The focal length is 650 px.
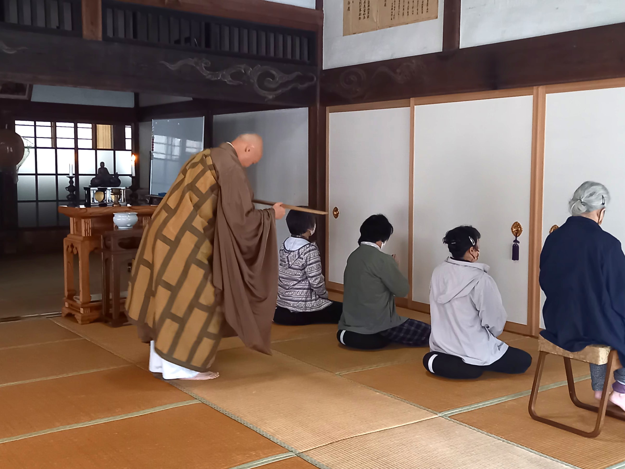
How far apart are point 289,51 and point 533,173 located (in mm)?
2395

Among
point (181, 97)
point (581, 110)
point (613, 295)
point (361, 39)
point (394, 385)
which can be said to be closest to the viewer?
point (613, 295)

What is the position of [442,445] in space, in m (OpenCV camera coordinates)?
(0.50, 0.81, 2.51)

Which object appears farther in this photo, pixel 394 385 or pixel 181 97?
pixel 181 97

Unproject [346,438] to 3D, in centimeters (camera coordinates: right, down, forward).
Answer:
(13, 81, 258)

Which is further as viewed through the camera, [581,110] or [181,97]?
[181,97]

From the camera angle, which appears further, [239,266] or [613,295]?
[239,266]

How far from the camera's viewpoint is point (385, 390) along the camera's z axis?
3.16 meters

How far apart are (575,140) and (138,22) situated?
124 inches

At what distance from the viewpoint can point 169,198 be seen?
3.36m

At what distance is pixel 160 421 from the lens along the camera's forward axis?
2738mm

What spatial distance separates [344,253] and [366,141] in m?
0.98

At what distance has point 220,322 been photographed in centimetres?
332

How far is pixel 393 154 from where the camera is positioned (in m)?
5.14

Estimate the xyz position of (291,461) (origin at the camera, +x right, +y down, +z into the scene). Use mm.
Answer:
(-78, 825, 2369)

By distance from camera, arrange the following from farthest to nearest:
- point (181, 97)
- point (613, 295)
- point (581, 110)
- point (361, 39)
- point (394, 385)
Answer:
point (181, 97) → point (361, 39) → point (581, 110) → point (394, 385) → point (613, 295)

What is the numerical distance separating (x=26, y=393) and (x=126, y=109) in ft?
19.8

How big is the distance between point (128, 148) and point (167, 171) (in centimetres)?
171

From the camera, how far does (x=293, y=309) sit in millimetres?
4500

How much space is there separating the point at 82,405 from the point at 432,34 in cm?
347

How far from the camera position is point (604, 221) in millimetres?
3848

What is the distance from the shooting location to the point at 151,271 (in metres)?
3.34

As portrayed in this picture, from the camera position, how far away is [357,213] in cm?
548
